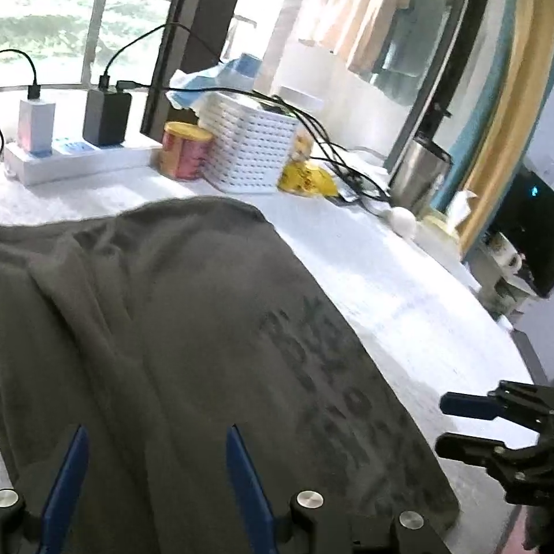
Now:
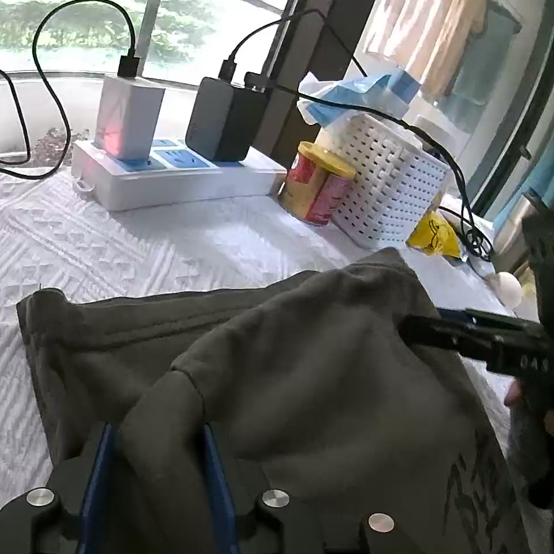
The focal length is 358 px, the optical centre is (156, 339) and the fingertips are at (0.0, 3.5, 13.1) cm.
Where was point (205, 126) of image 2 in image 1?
[91, 122]
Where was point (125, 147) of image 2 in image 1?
[33, 144]
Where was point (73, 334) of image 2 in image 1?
out of view
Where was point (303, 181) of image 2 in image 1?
[168, 150]
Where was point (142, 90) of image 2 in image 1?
[40, 107]
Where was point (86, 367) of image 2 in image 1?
out of view
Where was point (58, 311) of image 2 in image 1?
out of view
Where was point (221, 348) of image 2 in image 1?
[71, 237]
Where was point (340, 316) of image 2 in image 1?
[171, 223]
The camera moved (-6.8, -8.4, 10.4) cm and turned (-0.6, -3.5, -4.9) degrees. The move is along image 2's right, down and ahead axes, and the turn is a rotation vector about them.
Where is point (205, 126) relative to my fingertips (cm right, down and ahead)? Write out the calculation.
In image 1: (91, 122)
Lens distortion: too large to triangulate
Depth by eye ≈ 23.7 cm
Right of the camera ≈ 3.7 cm
Down from the camera ≈ -16.3 cm
From the fingertips = (right, down, depth) − fingertips = (3.7, -16.3, 23.7) − (0.0, 3.5, 13.1) = (3.7, -19.8, 10.6) cm
Between the fingers? no
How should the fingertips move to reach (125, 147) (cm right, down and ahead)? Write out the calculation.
In image 1: (33, 144)
Lens distortion: too large to triangulate
Depth by eye ≈ 21.1 cm
Right of the camera ≈ -2.1 cm
Down from the camera ≈ -12.6 cm
From the fingertips = (right, down, depth) − fingertips = (-2.1, -12.6, 21.1) − (0.0, 3.5, 13.1) = (-2.1, -16.1, 8.0) cm
Between the fingers? no
